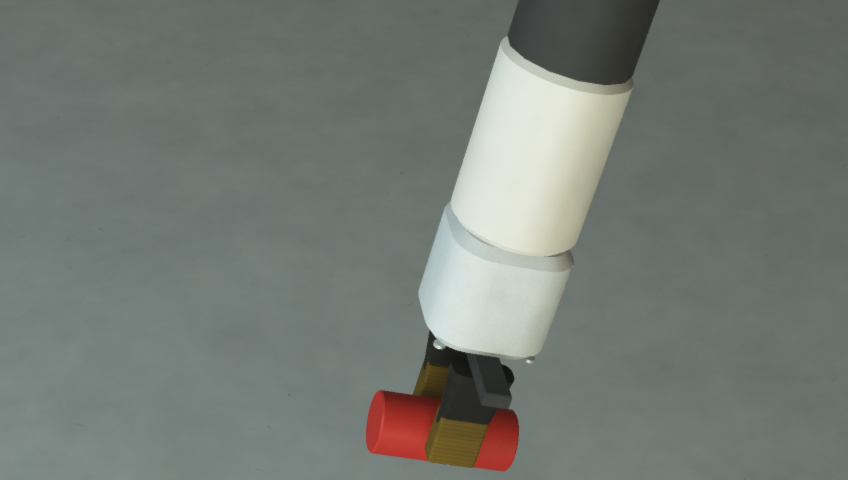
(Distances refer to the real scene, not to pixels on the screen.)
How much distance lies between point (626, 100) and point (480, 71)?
0.850 meters

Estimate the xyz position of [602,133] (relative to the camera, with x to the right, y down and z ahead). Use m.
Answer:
(0.065, -0.039, 0.583)

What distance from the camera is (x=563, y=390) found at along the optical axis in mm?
1054

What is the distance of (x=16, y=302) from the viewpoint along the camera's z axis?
111.1cm

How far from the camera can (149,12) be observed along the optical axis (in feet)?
4.931

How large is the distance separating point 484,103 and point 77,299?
1.940 ft

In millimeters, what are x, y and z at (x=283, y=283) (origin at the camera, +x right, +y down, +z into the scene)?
(-100, 31, 1143)

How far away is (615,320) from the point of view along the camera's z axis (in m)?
1.122

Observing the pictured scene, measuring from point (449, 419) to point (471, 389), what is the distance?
0.062 feet

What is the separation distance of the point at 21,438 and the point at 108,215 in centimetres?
25.8

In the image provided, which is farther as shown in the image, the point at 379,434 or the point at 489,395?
the point at 379,434

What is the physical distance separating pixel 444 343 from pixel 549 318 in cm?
4.2

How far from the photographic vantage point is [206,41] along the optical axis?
1457 millimetres

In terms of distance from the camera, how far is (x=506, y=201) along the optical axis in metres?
0.591

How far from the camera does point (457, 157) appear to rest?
51.24 inches

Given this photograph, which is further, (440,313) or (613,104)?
(440,313)

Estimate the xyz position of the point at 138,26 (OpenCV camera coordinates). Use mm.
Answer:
(-262, -196, 1477)

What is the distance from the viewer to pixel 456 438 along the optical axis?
0.640 metres

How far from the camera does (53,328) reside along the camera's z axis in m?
1.088

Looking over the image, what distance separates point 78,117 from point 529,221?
0.812 m
